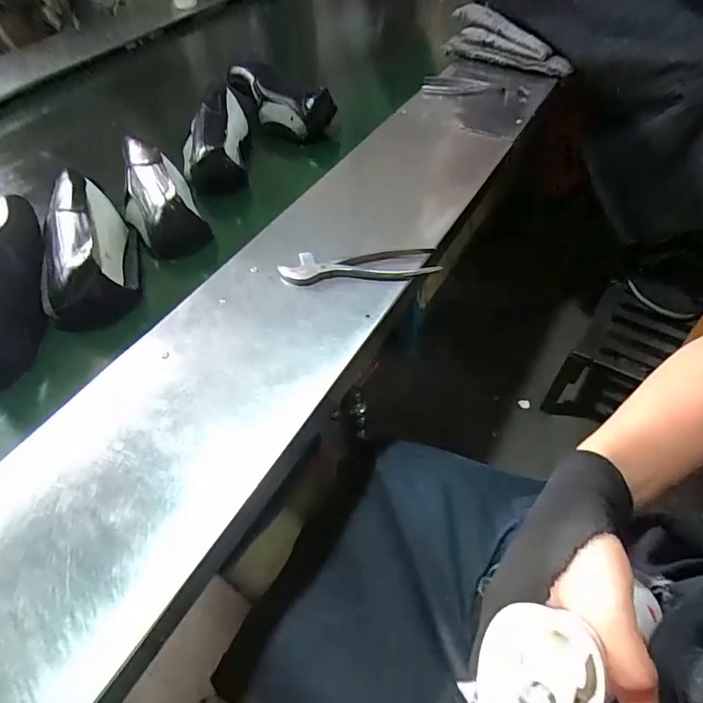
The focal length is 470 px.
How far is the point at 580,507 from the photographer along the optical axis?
0.270 meters

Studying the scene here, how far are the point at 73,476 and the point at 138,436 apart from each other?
0.063 meters

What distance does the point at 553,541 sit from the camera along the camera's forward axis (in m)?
0.263

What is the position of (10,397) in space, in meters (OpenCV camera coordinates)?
(-0.393, 0.053, 0.537)

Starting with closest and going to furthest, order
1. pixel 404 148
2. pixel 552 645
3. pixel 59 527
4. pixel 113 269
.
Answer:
pixel 552 645 < pixel 59 527 < pixel 113 269 < pixel 404 148

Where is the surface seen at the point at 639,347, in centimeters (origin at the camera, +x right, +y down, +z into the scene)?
(70.4, -1.1, 113.9)

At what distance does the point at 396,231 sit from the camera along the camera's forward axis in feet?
3.418

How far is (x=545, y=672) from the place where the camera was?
8.70 inches

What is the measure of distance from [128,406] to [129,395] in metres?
0.015

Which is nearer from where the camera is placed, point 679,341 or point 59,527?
point 59,527

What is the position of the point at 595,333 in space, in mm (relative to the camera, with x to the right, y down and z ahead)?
(611, -45, 1164)

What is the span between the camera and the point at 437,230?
1081 mm

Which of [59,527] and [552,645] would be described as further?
[59,527]

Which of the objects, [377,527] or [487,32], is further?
[487,32]

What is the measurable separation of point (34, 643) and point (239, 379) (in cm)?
26.3

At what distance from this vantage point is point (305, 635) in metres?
0.497

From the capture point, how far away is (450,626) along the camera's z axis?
1.472 feet

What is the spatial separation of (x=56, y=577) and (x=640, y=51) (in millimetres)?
1363

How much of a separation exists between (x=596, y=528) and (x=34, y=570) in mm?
416

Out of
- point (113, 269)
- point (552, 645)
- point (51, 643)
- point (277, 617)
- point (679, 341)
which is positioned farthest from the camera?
point (679, 341)

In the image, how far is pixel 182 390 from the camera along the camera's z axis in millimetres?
475

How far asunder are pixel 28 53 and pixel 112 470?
57.85 inches

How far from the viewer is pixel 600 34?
2.992 ft
